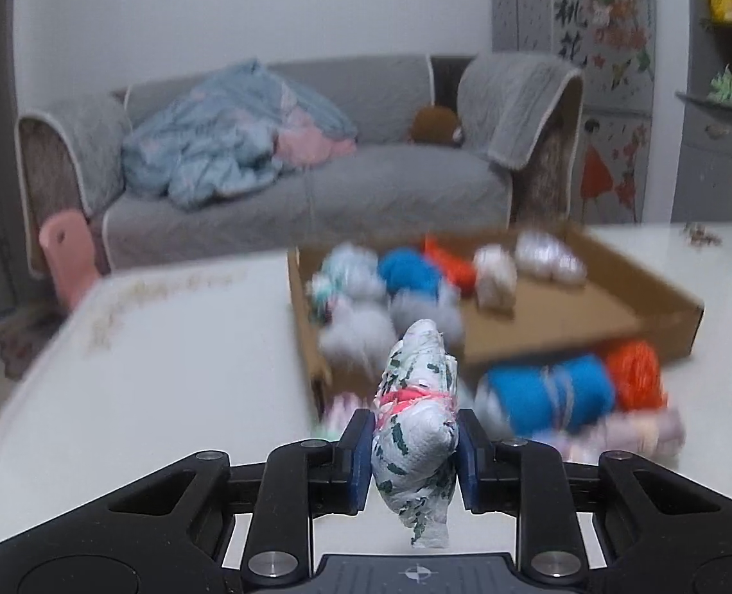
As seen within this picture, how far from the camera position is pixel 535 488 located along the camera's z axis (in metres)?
0.081

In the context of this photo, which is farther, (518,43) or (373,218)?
(518,43)

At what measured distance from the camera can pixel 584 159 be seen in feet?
5.031

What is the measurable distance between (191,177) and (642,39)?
62.84 inches

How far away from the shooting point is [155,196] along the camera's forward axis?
1268 millimetres

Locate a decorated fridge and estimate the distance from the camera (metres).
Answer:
(580,38), 1.340 metres

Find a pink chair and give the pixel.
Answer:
[69, 256]

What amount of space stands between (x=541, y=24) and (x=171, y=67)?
135.5cm

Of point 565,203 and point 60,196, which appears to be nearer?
point 60,196

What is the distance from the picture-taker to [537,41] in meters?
1.434

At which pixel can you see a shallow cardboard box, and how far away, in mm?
(580, 314), 426 mm

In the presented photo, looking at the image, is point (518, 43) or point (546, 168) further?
point (518, 43)

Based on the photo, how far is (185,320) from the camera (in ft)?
1.544

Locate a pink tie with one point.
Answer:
[402, 398]

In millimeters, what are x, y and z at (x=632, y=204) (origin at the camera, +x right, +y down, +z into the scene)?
(1029, -371, 1652)

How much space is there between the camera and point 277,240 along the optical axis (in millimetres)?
1245

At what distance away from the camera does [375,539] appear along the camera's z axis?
23.5 centimetres

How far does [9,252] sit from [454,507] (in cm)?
206.8

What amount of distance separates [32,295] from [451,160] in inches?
68.79

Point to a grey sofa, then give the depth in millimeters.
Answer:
[304, 166], 1412 millimeters

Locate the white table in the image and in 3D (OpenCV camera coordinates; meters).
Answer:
(161, 390), at (-0.169, 0.075, 0.365)

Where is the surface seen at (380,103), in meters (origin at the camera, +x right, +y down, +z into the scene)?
(0.041, -0.713, 1.677)

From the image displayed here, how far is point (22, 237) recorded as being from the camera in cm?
159.5
